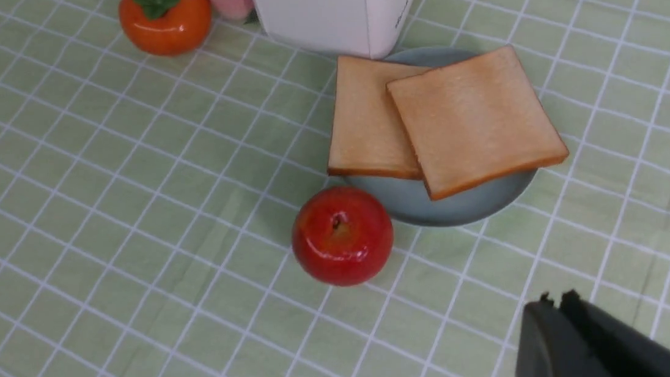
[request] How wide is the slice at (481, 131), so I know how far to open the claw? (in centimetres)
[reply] About 11.4 cm
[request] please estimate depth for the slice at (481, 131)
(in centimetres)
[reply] About 46.3 cm
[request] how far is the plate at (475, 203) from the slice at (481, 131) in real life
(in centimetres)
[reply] About 6.1 cm
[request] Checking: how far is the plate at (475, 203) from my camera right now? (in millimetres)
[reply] About 475 mm
